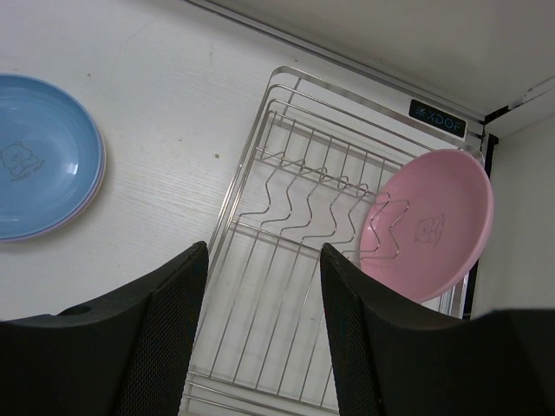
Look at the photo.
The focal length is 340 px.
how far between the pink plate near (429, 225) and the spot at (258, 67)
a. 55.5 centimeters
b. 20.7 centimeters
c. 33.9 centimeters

c. 33.9 centimeters

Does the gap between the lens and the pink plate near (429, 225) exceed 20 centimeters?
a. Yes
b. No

a. Yes

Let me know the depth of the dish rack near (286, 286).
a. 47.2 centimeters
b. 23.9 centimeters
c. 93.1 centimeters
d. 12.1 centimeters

a. 47.2 centimeters

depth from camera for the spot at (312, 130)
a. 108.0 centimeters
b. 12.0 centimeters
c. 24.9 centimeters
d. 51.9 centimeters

d. 51.9 centimeters

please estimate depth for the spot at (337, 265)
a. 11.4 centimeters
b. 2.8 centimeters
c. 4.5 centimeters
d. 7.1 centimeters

a. 11.4 centimeters

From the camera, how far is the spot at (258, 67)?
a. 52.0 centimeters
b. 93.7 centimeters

a. 52.0 centimeters

